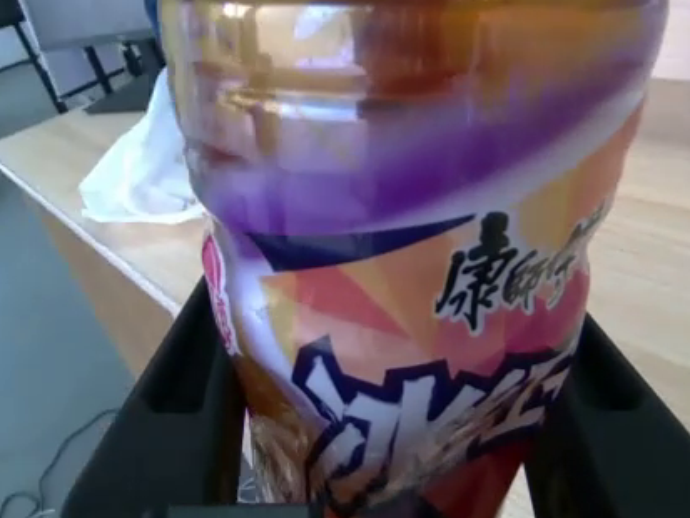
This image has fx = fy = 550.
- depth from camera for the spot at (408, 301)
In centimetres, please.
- 6.8 cm.
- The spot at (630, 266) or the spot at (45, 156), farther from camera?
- The spot at (45, 156).
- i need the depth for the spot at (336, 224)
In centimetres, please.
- 6.4 cm.
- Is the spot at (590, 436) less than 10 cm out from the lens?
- Yes.
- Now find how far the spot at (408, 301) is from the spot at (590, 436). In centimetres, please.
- 3.5 cm.
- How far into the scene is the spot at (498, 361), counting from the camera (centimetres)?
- 7.5 cm.
